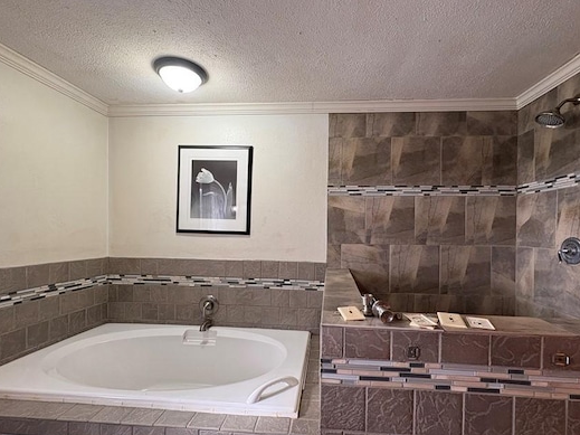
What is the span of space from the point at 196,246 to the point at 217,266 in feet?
0.77

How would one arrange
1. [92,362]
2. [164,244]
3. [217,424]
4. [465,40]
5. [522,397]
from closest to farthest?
[522,397] < [217,424] < [465,40] < [92,362] < [164,244]

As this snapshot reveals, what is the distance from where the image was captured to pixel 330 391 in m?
0.94

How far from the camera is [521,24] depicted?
49.5 inches

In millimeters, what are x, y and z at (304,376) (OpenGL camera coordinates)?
(83, -860, -1513)

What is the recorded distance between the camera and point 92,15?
1.36 metres

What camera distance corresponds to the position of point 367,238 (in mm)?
2112

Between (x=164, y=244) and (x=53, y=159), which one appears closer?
(x=53, y=159)

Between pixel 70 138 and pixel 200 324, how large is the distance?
5.20ft

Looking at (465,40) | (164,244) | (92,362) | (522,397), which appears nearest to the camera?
(522,397)

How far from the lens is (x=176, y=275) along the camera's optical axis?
2.29m

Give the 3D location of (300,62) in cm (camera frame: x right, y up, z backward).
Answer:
(6, 85, -164)

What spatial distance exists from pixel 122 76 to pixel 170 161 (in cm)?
62

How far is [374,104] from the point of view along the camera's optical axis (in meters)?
2.11

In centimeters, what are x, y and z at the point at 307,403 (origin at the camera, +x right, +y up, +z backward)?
(9, -86, -129)

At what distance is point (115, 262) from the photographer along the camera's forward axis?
7.74 feet

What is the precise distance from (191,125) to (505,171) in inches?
92.3

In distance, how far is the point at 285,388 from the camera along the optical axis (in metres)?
1.34

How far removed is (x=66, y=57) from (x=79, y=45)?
0.69 ft

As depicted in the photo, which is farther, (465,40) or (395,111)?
(395,111)

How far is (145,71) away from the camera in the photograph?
5.99 ft

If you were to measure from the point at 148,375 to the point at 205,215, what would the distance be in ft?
4.00
